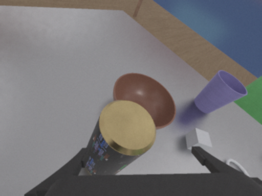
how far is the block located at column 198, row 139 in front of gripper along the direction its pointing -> 15.4 centimeters
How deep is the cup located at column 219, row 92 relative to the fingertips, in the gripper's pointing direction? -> 23.4 centimeters
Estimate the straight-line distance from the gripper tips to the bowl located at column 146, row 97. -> 23.1 centimeters
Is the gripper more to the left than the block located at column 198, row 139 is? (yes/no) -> yes
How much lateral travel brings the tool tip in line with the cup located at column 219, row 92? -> right by 22.7 centimeters
